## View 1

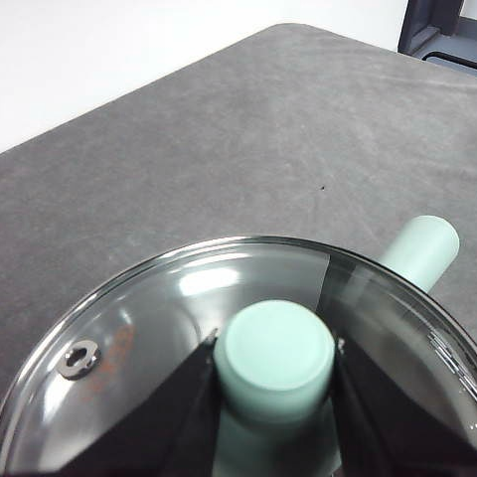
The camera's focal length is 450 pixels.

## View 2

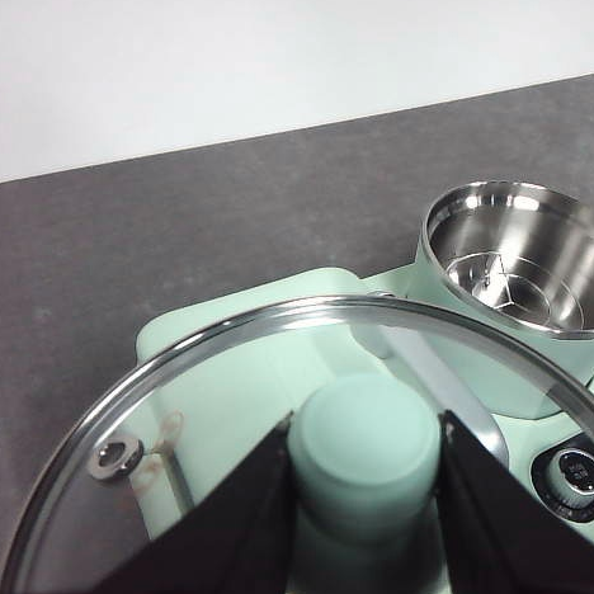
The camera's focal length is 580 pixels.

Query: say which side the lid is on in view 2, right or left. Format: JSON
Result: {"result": "right"}
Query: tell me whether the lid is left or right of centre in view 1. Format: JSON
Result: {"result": "left"}
